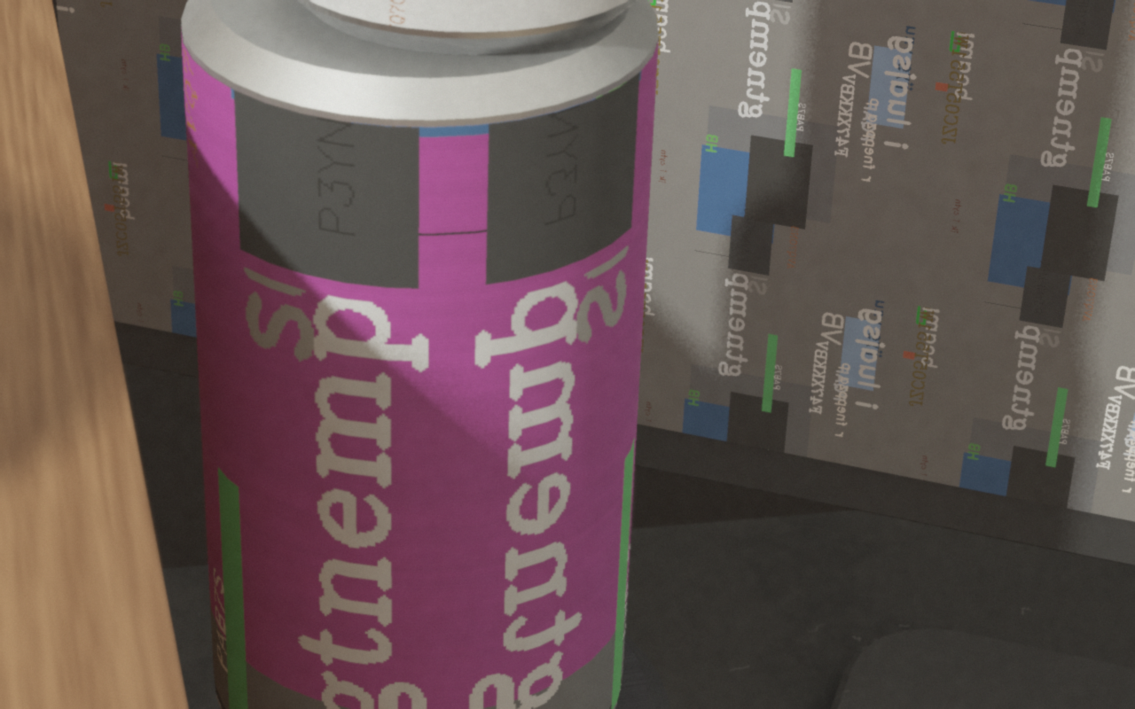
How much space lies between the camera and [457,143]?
0.316 metres

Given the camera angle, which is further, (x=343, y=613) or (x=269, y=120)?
(x=343, y=613)

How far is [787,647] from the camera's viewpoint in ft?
2.141

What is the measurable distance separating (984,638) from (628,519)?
0.288 m

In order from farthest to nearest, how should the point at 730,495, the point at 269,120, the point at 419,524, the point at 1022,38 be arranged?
the point at 730,495 → the point at 1022,38 → the point at 419,524 → the point at 269,120

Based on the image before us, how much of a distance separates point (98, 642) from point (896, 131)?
0.299 metres

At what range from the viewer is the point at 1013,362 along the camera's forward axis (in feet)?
1.645

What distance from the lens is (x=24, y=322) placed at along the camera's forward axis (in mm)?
260

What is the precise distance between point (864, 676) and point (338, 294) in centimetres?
32.9

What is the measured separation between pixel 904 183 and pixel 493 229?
18.3 cm

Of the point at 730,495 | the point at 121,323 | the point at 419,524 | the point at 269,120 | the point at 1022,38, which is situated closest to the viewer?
the point at 269,120

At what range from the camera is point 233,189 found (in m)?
0.330

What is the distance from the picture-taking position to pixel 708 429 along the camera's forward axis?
532mm

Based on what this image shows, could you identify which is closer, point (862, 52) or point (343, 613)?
point (343, 613)

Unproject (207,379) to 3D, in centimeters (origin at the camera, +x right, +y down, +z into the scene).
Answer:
(-5.2, 0.4, 35.6)

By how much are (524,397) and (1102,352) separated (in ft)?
0.629

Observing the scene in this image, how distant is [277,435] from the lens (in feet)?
1.132

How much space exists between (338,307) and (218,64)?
3.6 cm

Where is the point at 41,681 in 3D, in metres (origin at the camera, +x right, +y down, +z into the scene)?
(-0.045, 0.028, 0.208)

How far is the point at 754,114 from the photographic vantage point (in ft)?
1.615

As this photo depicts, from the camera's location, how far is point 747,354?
520 mm

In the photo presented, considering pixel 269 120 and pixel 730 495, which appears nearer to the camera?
pixel 269 120

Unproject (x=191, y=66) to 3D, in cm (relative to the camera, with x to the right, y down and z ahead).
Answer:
(-5.1, -3.9, 33.2)
